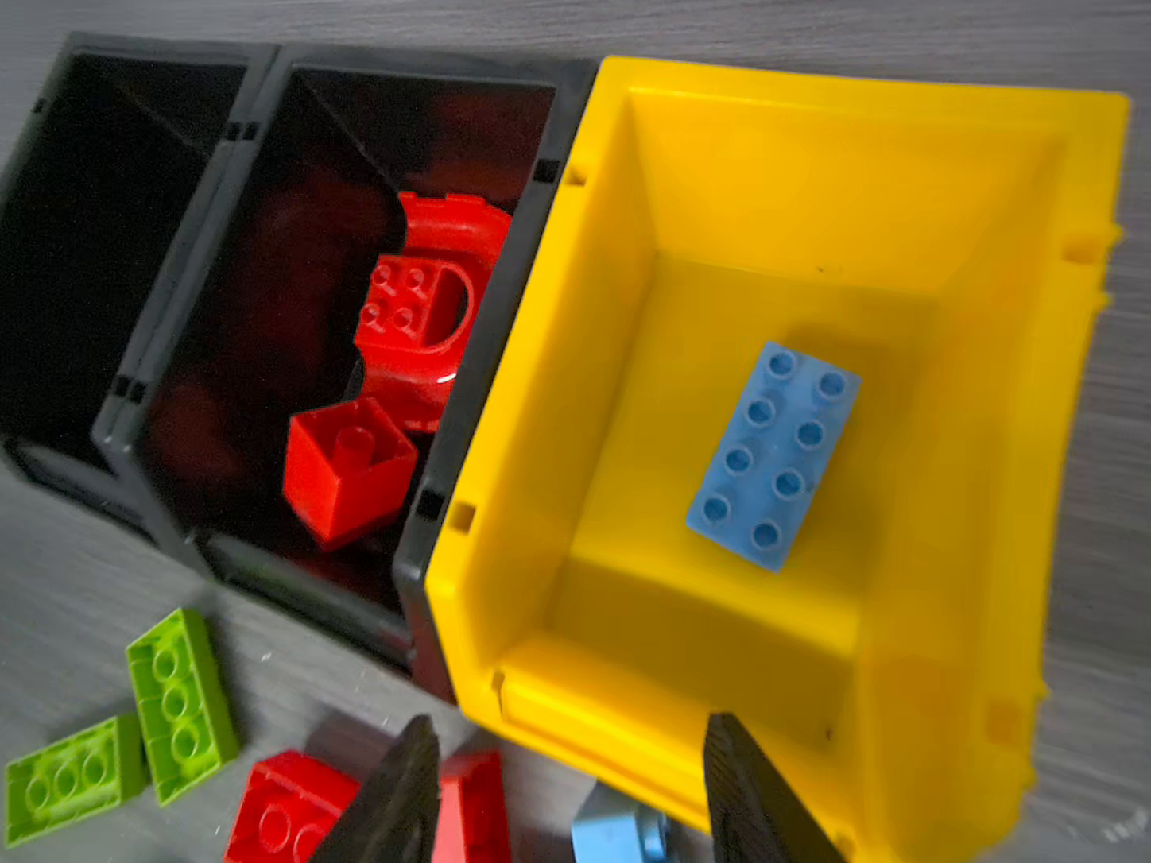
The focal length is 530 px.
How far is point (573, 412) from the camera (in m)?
0.16
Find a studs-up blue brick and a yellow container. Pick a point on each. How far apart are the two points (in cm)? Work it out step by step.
Studs-up blue brick: pixel (776, 449), depth ≈ 16.7 cm
Yellow container: pixel (876, 224), depth ≈ 15.7 cm
Difference in the image plane ≈ 6.8 cm
Depth difference = 16.7 - 15.7 = 1.0 cm
Distance = √(difference in the image plane² + depth difference²) = √(6.8² + 1.0²) = 6.9 cm
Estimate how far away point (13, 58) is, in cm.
39.8
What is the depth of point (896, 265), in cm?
17.2
